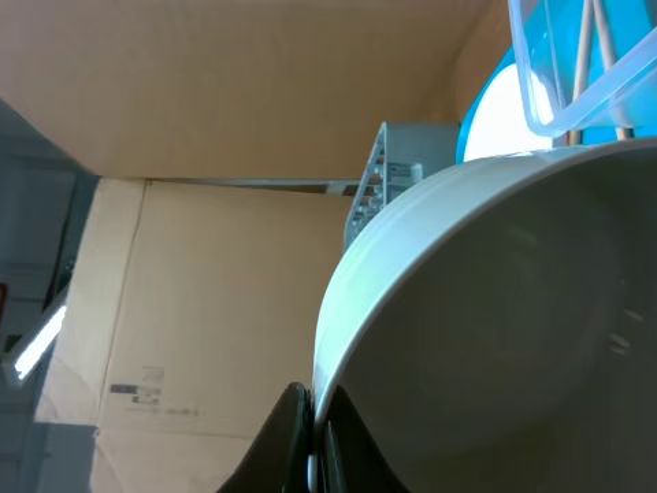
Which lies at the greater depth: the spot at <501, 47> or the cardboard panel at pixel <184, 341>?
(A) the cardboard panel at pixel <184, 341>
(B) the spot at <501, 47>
(A)
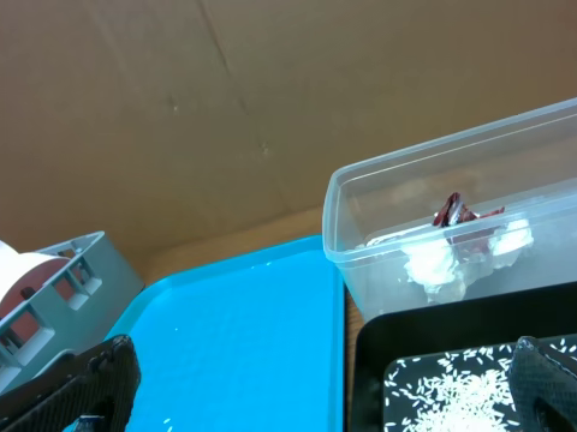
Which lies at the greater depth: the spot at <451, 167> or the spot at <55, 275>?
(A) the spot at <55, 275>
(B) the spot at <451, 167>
(A)
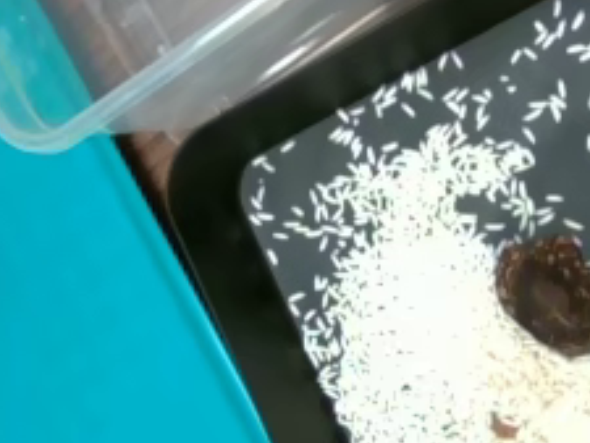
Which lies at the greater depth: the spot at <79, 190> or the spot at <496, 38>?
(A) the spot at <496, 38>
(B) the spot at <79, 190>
(B)
